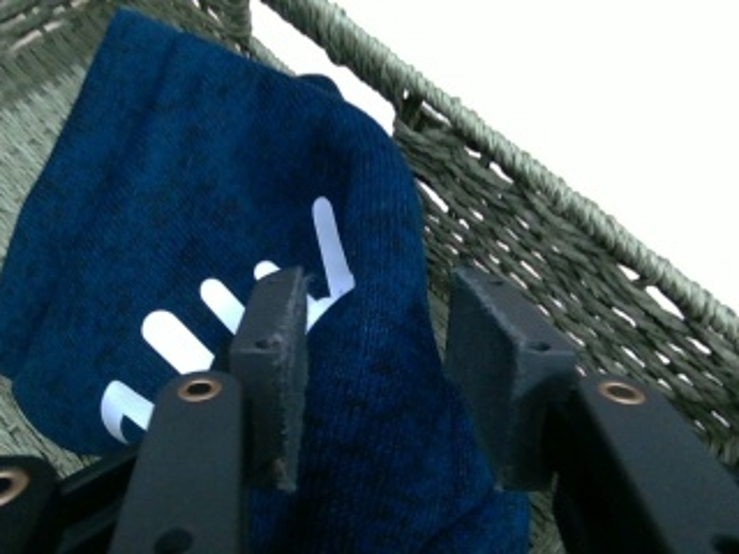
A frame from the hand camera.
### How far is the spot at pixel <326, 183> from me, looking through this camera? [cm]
15.3 cm

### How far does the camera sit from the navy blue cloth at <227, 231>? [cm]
16.7 cm

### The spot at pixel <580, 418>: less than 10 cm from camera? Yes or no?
yes

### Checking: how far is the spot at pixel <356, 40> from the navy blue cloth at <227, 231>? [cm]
7.3 cm

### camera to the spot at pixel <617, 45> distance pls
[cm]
33.2 cm

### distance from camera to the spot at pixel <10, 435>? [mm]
200 mm

